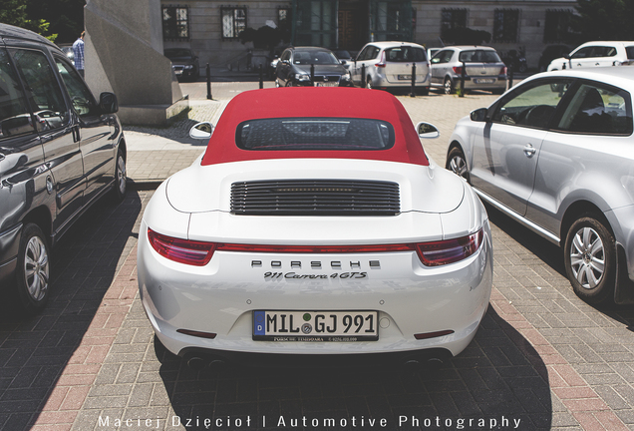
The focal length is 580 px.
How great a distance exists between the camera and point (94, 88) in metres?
12.1

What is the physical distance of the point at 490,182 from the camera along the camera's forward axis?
5.86 meters

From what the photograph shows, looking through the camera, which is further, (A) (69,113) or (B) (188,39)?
(B) (188,39)

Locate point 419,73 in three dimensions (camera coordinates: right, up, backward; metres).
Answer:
(3.38, 4.70, -19.11)

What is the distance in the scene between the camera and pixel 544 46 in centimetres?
3959

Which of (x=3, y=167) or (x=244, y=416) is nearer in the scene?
(x=244, y=416)

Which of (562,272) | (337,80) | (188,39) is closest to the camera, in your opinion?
(562,272)

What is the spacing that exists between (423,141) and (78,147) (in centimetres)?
788

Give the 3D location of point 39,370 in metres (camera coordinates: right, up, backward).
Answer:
(-1.60, -0.89, -3.32)

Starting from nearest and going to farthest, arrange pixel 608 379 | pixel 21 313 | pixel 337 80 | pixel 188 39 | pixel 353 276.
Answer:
1. pixel 353 276
2. pixel 608 379
3. pixel 21 313
4. pixel 337 80
5. pixel 188 39

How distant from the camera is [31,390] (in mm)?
3119

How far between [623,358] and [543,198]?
168 cm

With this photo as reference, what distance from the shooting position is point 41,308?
4074 millimetres

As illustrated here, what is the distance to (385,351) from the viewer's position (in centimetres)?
267

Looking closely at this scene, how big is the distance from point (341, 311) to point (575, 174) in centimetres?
267

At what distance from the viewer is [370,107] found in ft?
12.6

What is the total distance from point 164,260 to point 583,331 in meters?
2.79

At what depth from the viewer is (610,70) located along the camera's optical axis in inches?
186

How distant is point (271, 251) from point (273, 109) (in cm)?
146

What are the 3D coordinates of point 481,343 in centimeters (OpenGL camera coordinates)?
(105, -81, -367)

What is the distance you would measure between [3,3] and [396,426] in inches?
995

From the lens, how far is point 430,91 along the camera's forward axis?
21625 mm
